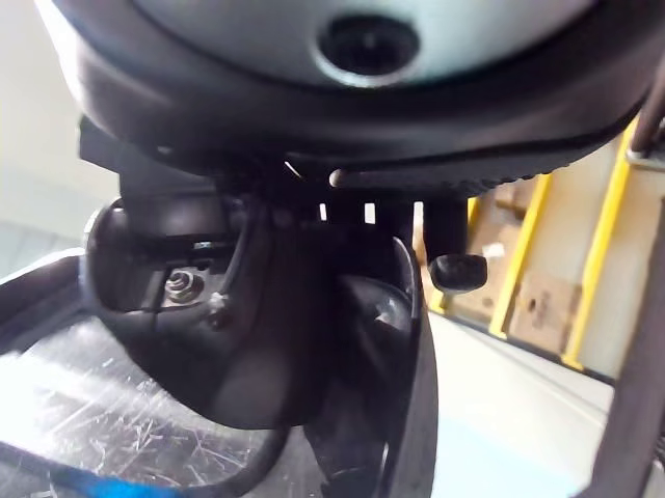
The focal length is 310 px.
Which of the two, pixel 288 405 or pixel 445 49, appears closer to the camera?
pixel 445 49

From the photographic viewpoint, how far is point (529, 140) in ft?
0.191

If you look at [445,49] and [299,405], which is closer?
[445,49]

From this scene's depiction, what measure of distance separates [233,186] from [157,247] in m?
0.021

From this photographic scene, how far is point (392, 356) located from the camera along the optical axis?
79mm

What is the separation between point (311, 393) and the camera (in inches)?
3.14

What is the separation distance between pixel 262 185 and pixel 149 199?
0.93 inches

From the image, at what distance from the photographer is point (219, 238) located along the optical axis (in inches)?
2.66

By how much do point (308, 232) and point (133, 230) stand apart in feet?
0.128

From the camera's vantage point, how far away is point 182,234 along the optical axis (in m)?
0.067

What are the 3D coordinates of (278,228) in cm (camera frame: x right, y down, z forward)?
(-1.4, -0.6, 7.3)

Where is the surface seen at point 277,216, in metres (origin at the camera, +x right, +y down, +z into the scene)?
(-0.014, -0.009, 0.072)

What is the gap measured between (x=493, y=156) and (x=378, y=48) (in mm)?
30

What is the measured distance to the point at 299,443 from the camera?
8.3 centimetres

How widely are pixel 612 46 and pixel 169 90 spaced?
6.9cm

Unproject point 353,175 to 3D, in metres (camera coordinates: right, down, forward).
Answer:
(0.003, -0.016, 0.066)

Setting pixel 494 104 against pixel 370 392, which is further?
pixel 370 392

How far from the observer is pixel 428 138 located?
0.188 ft

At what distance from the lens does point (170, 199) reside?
0.213ft

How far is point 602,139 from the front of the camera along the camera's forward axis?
2.41 inches

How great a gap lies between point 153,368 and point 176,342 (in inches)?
0.60
